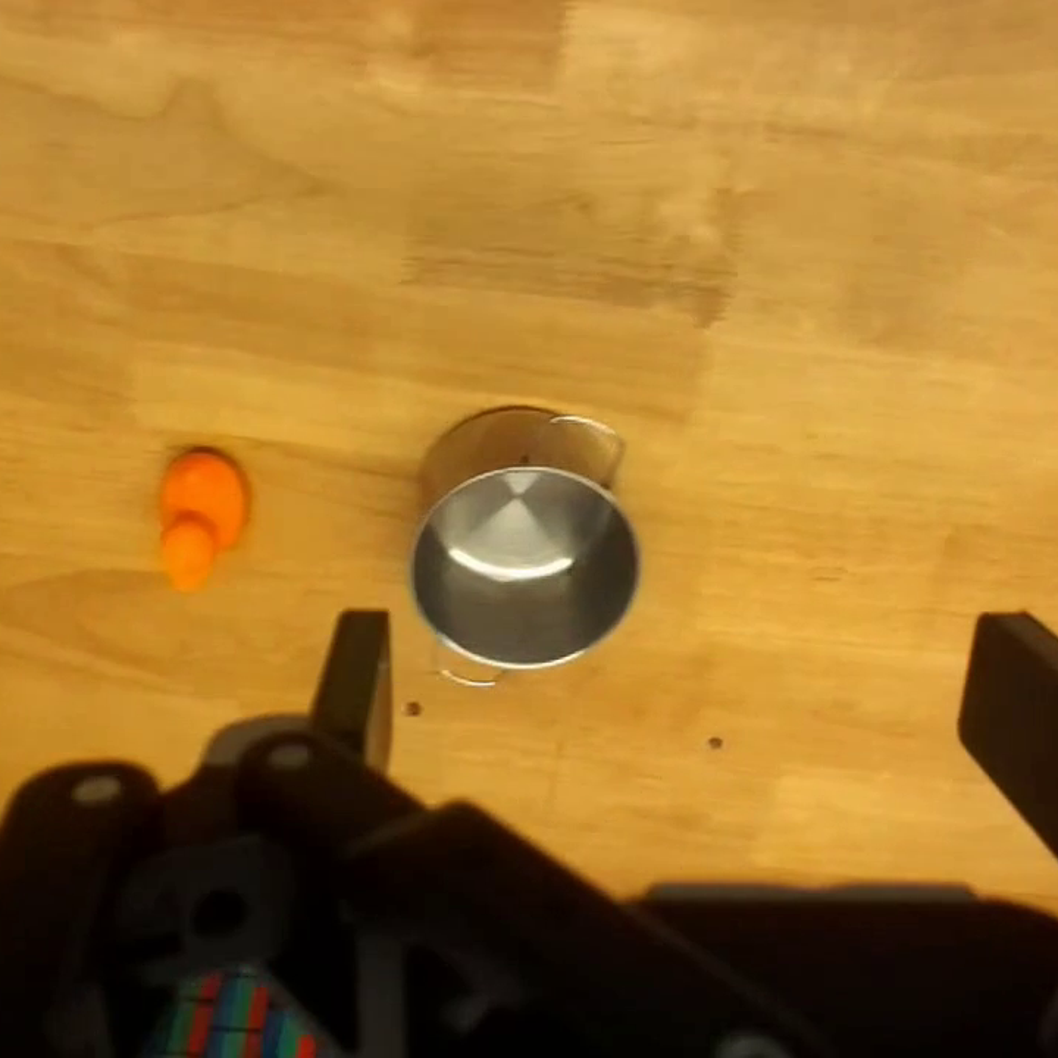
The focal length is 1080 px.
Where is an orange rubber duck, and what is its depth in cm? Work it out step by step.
Position in the image: (207, 490)
Edges: (203, 448), (203, 584)
Apparent size = 584 - 448 = 136 px
Real size ≈ 6.0 cm
Depth = focal length * real size / apparent size = 1080 * 6.0 / 136 = 47.6 cm
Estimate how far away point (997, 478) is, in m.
0.483
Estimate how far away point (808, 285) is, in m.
0.441
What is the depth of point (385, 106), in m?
0.408
